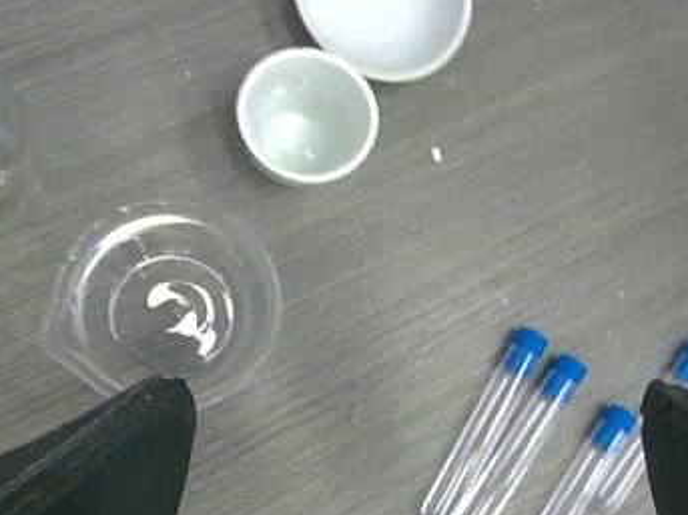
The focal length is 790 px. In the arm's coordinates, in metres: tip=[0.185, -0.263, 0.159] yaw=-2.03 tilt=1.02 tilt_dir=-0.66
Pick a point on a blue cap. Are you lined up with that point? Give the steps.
Blue cap: at (526, 349)
Where the gripper would land if it went straight down: (294, 393)
Error right in the image ≈ 0.086 m
Error up in the image ≈ 0.017 m
Image right, in the arm's axes = (cos(yaw), sin(yaw)) = (cos(-2.03), sin(-2.03)) = (-0.443, -0.896)
Image up, in the arm's axes = (-sin(yaw), cos(yaw)) = (0.896, -0.443)
Move = error right * image right + error up * image up = 0.086 * (-0.443, -0.896) + 0.017 * (0.896, -0.443) = (-0.023, -0.085) m
New position = tip + move = (0.185, -0.263) + (-0.023, -0.085) = (0.162, -0.348) m
Distance to move = sqrt((-0.023)^2 + (-0.085)^2) = 0.088 m
Lined up (within 0.02 m)? 0.088 >= 0.02, so no
